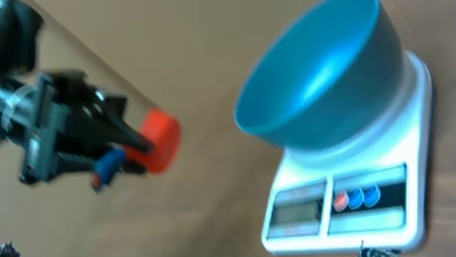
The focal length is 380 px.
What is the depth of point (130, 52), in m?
0.954
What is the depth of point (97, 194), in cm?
103.9
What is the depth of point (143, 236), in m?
0.665
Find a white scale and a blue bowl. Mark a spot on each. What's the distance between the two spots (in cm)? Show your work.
White scale: at (346, 205), depth ≈ 31.2 cm
Blue bowl: at (293, 115), depth ≈ 29.6 cm
Gap across the image ≈ 8.8 cm
Depth gap = 31.2 − 29.6 = 1.6 cm
Total distance = √(gap across the image² + depth gap²) = √(8.8² + 1.6²) = 8.9 cm
